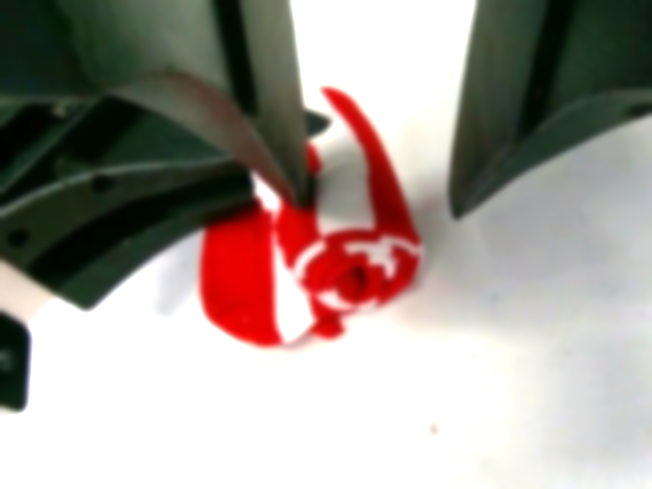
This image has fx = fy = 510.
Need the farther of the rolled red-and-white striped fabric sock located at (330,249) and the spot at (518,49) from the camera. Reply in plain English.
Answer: Of the two, the rolled red-and-white striped fabric sock located at (330,249) and the spot at (518,49), the farther is the rolled red-and-white striped fabric sock located at (330,249).
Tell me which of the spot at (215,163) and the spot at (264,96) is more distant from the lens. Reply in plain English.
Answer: Seen from the camera, of the spot at (215,163) and the spot at (264,96) the further one is the spot at (215,163).
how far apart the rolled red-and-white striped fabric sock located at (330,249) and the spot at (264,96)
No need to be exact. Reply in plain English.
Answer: The estimated distance from the spot at (264,96) to the rolled red-and-white striped fabric sock located at (330,249) is 3in.
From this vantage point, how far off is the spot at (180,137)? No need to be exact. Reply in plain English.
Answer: From the look of it, the spot at (180,137) is 7in from the camera.
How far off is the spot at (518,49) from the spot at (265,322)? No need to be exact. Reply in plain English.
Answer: Between the spot at (265,322) and the spot at (518,49), the distance is 5in.
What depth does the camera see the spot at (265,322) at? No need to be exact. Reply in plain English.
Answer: In camera coordinates, the spot at (265,322) has a depth of 7in.
